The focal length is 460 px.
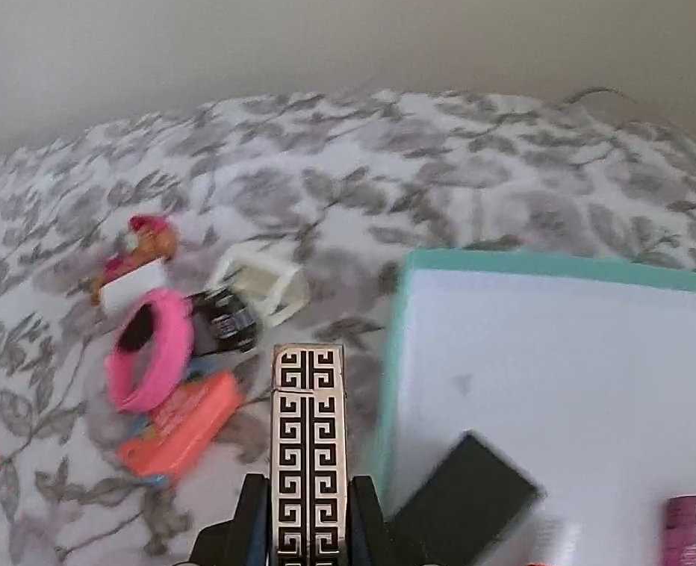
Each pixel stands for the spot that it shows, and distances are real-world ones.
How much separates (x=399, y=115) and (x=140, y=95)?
1.186 feet

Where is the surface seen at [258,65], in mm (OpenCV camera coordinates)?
(-97, -260, 492)

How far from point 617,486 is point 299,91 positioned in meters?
0.492

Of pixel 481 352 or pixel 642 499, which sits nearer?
pixel 642 499

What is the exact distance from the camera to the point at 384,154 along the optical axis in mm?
369

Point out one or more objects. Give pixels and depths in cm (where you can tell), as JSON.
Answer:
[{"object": "small pink-orange toy", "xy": [137, 249], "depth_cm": 29.5}, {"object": "black-and-silver Greek-key patterned lighter", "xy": [307, 484], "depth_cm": 10.6}, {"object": "coral case", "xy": [181, 424], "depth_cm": 20.5}, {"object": "pink strap", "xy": [148, 357]}, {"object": "black jar", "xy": [226, 319], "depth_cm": 21.9}, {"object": "black card case", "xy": [473, 499], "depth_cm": 15.5}]

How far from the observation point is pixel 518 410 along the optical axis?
20.6 centimetres

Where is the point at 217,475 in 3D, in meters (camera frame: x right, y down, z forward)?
(-0.064, 0.094, 0.206)

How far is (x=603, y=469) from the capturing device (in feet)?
0.585

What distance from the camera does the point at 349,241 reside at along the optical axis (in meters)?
0.307

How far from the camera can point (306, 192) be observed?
347 mm

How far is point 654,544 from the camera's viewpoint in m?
0.149

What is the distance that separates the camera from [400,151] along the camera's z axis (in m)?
0.370

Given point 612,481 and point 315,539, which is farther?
point 612,481

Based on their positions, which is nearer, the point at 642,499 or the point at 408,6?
the point at 642,499

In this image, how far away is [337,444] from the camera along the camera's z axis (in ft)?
0.370

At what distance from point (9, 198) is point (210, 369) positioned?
486 mm

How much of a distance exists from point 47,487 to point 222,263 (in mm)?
174
